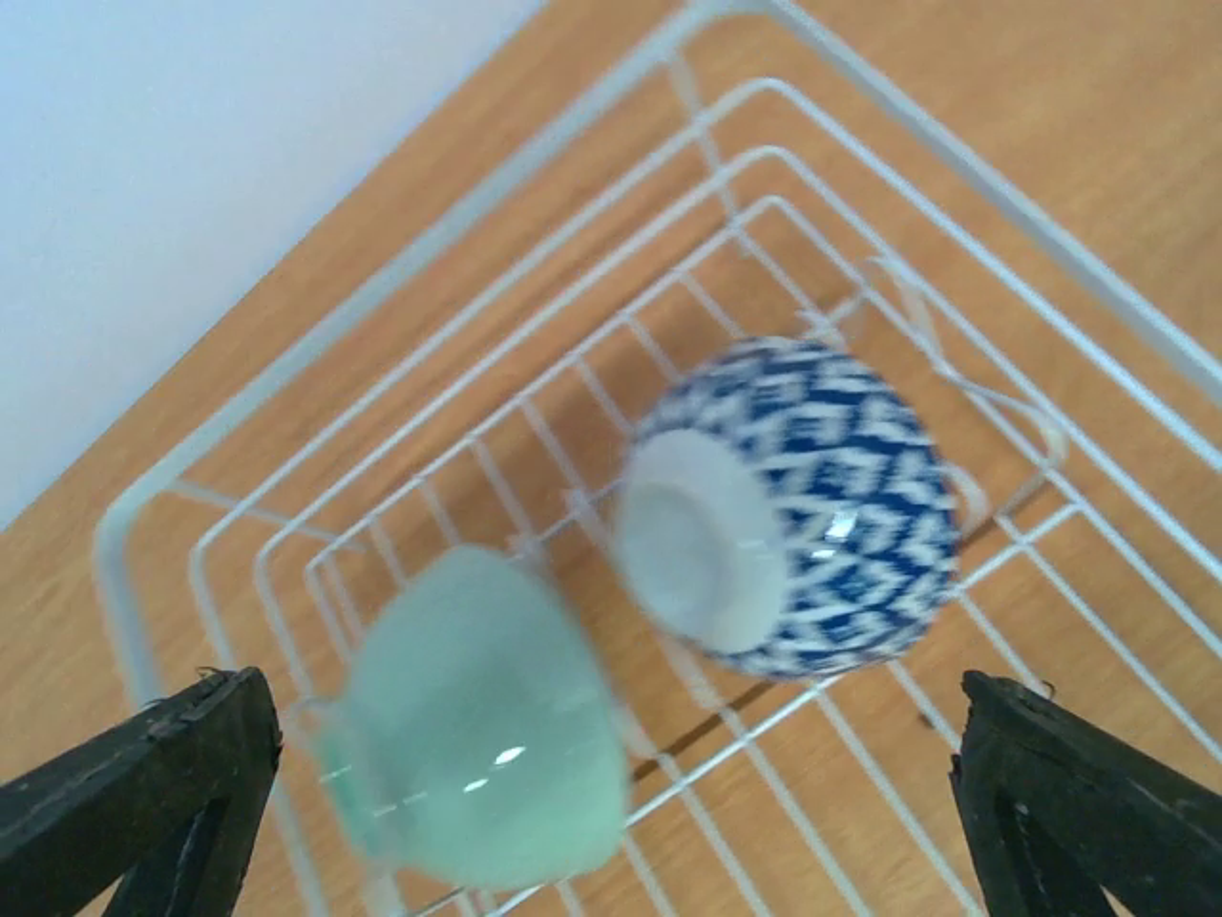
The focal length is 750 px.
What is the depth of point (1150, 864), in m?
0.061
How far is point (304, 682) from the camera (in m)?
0.354
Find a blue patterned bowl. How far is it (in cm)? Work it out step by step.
Position in the image: (787, 535)
Edges: (630, 457), (956, 566)
Span in the image = sqrt((956 - 630)^2 + (566 - 457)^2) = 344 px
Actual span: about 10.0 cm
Depth = focal length * actual span / span in the image = 750 * 10.0 / 344 = 21.8 cm
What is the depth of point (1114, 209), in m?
0.292
